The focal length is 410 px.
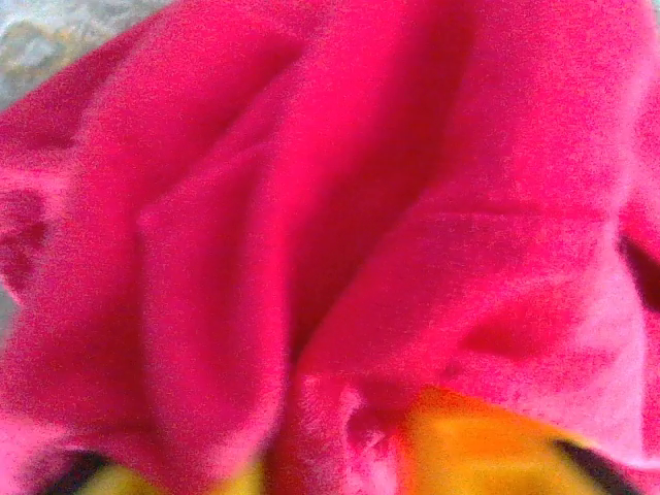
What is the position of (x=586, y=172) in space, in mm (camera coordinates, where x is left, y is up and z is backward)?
(-48, 14, -77)

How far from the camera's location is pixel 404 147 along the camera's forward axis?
0.080 meters

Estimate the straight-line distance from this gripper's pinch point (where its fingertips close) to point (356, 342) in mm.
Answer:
29

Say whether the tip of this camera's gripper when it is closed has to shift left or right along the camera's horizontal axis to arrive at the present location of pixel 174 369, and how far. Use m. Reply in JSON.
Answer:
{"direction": "left", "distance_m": 0.029}

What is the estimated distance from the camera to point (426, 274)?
7.2cm

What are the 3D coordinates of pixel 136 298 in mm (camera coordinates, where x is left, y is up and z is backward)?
(36, -9, -74)

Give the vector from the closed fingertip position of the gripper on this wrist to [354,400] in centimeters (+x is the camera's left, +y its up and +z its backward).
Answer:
(-0.2, 0.9, 2.3)

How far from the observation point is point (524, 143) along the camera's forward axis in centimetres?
7.4

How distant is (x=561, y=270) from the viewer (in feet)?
0.241

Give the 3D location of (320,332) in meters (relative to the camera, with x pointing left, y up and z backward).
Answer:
(0.003, -0.015, -0.073)

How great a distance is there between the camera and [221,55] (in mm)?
74

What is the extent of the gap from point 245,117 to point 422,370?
0.186ft

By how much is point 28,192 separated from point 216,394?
4.9 centimetres

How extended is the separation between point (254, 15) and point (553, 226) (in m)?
0.067

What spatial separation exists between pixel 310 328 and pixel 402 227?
0.026 metres

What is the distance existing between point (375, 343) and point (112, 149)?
0.058 metres

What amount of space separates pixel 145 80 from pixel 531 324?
0.083m

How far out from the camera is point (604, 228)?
0.078 meters

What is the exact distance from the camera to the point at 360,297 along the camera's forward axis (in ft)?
0.244

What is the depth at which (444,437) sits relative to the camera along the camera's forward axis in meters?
0.065

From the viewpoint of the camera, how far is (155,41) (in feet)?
0.236
